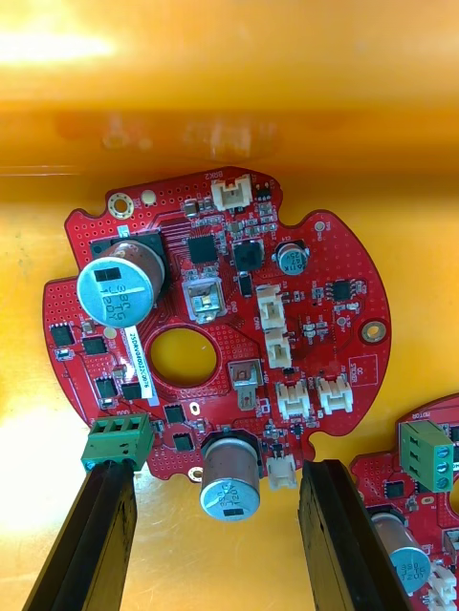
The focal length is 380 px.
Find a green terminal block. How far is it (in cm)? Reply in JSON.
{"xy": [117, 441], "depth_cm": 10.3}
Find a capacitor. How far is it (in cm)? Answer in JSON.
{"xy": [230, 468], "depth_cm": 10.3}
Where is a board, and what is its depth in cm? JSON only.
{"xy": [288, 287], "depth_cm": 10.3}
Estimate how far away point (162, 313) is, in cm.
10.3
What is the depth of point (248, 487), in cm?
10.0
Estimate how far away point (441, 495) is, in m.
0.125
